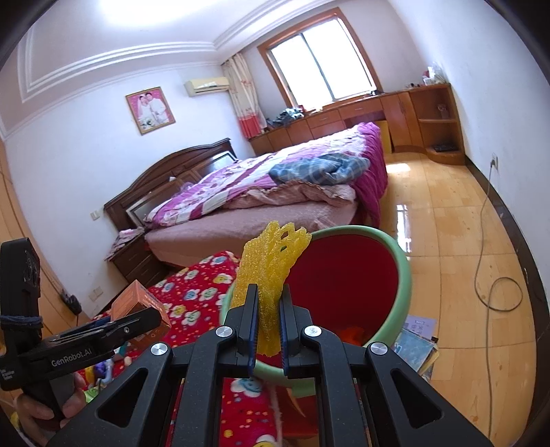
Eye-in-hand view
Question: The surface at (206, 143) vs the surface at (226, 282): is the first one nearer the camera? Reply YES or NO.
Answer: NO.

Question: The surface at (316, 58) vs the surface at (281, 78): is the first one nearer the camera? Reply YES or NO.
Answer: YES.

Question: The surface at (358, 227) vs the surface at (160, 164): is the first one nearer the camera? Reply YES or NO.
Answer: YES.

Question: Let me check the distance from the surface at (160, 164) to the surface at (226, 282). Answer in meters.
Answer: 2.45

